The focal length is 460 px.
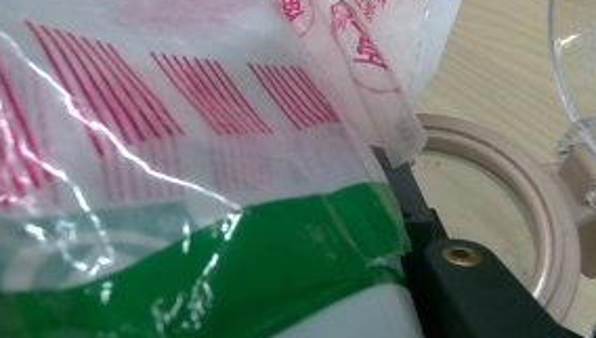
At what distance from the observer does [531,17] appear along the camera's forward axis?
0.293 meters

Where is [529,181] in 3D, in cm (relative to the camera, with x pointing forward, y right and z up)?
(12.3, 6.4, -0.3)

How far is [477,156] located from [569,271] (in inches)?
1.60

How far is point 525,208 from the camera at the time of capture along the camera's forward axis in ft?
0.403

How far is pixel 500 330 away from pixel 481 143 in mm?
87

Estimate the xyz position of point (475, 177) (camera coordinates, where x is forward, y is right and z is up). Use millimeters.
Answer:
(136, 54, -3)

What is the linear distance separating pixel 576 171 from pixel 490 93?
153 mm

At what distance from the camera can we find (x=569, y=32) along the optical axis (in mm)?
114

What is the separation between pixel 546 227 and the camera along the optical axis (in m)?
0.115

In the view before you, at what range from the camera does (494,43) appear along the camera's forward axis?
0.935 feet

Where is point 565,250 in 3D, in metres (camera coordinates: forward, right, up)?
(0.110, 0.066, -0.020)

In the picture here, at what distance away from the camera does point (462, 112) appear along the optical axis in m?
0.255

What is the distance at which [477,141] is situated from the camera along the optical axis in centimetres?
13.4

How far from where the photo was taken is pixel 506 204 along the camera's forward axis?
12.9 cm

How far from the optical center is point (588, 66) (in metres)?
0.114
